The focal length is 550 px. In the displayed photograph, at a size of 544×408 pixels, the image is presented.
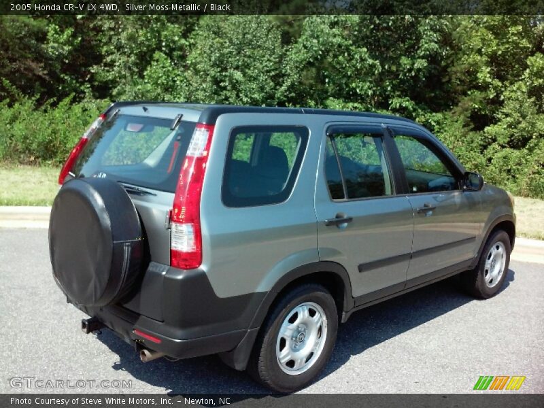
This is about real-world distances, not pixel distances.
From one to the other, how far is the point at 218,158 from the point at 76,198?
86cm

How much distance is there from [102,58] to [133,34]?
9.07 ft

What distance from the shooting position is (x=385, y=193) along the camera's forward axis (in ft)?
13.8

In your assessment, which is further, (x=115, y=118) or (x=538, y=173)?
(x=538, y=173)

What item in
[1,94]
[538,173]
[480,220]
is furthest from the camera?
[1,94]

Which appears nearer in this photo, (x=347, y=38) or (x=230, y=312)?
(x=230, y=312)

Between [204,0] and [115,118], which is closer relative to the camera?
[115,118]

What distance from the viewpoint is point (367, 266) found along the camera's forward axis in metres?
4.02

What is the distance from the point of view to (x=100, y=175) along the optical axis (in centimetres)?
364

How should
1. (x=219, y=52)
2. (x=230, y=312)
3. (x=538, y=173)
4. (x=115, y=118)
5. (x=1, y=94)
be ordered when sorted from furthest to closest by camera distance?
(x=1, y=94) → (x=219, y=52) → (x=538, y=173) → (x=115, y=118) → (x=230, y=312)

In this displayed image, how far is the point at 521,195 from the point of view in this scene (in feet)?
37.5

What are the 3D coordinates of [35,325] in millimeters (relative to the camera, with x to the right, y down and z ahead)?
(-1961, 1004, 4523)

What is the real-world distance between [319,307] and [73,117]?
36.9 ft

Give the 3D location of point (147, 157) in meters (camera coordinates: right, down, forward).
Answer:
(-0.85, -0.32, 3.74)

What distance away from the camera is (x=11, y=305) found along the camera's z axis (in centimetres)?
492

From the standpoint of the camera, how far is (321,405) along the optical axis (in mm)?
3537

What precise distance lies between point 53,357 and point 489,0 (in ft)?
57.2

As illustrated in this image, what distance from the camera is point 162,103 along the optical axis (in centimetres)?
375

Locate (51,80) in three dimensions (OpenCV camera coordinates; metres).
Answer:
(-7.56, -4.23, 18.73)

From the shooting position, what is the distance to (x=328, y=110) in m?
3.92

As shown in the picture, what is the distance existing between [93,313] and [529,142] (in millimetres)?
13731

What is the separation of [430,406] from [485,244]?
2.37 m

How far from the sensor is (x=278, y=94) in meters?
14.9
